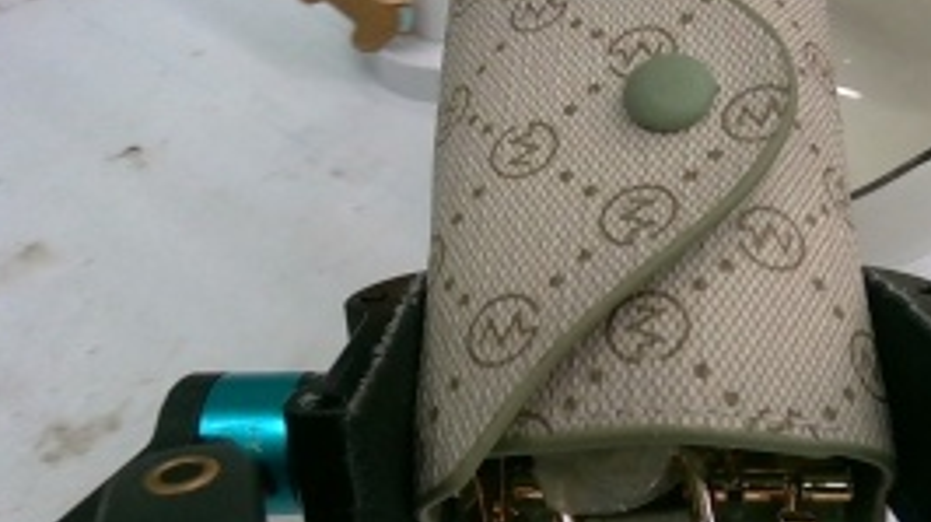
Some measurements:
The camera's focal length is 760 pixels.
Give the depth of the key pouch at (638, 225) relative to the camera. Measure in millimeters. No need to be exact. 87 millimetres.
Set the gripper width for the round grey-green snap button at (673, 92): how wide is it? Measure in millimeters. No need to be exact. 11 millimetres.
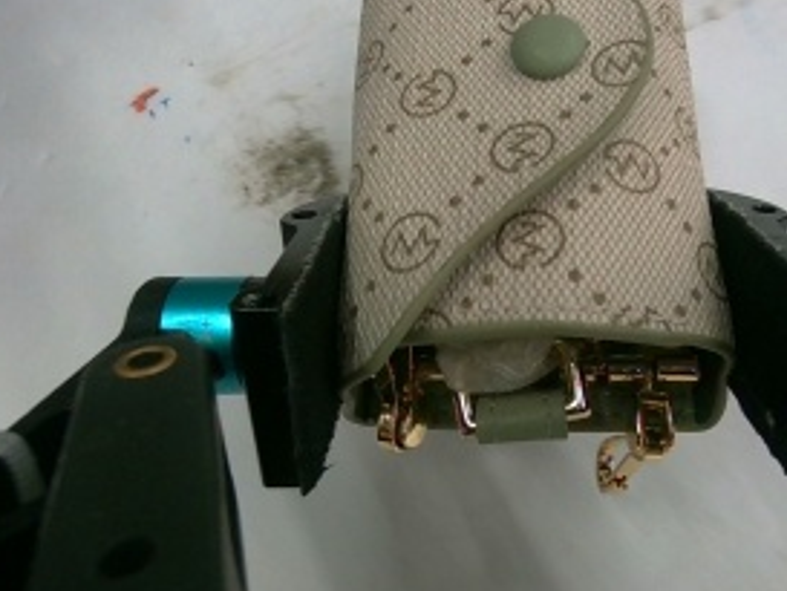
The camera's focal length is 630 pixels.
Give the depth of the grey-green snap button at (552, 44) relative to the camera. Measure in millimeters. No need to be exact. 90 millimetres.
Set the gripper width for the grey-green snap button at (552, 44): how wide is it? Measure in millimeters. No need to be exact. 11 millimetres.
